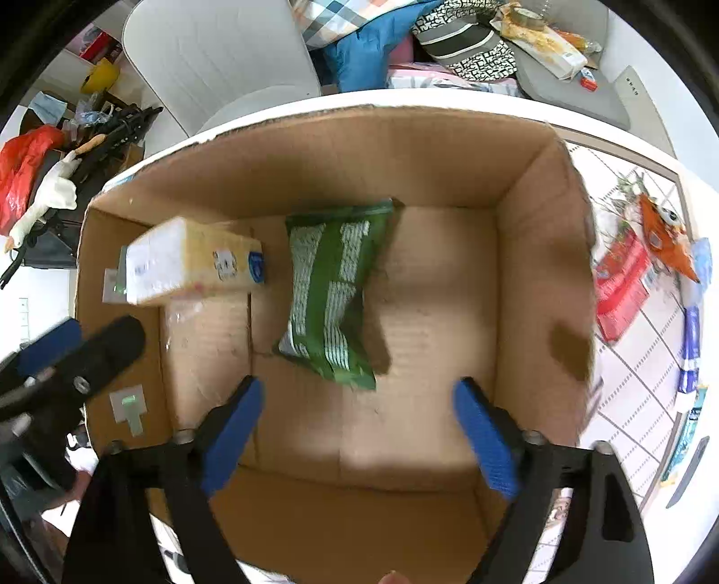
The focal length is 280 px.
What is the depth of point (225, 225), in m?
0.216
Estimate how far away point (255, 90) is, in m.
0.491
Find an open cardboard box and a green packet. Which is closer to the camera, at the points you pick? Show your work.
Open cardboard box: pixel (530, 251), depth ~ 13.3 cm
Green packet: pixel (333, 292), depth ~ 15.8 cm
Depths: 13.3 < 15.8
Closer: open cardboard box
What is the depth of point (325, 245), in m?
0.166
